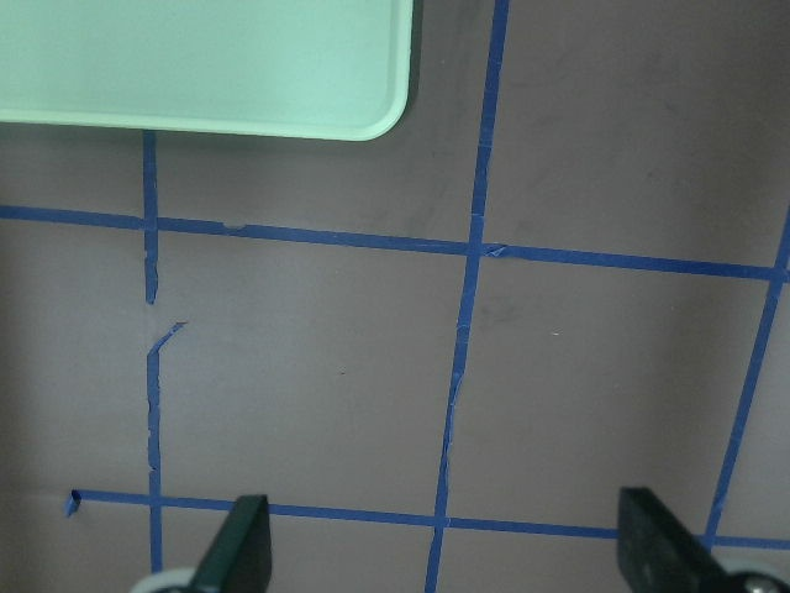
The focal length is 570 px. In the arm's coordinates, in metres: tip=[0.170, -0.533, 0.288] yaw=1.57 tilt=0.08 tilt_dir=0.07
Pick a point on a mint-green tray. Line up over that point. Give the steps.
Mint-green tray: at (309, 68)
Spot straight below the gripper: (413, 303)
Gap right in the image ≈ -0.070 m
Gap up in the image ≈ 0.171 m
Image right, in the arm's axes = (cos(yaw), sin(yaw)) = (cos(1.57), sin(1.57)) = (0.001, 1.000)
Image up, in the arm's axes = (-sin(yaw), cos(yaw)) = (-1.000, 0.001)
Move = gap right × image right + gap up × image up = -0.070 × (0.001, 1.000) + 0.171 × (-1.000, 0.001) = (-0.171, -0.070) m
New position = tip + move = (0.170, -0.533) + (-0.171, -0.070) = (-0.001, -0.603) m
Length of the move = √((-0.171)² + (-0.070)²) = 0.185 m
Lined up already (within 0.02 m)? 0.185 ≥ 0.02, so no
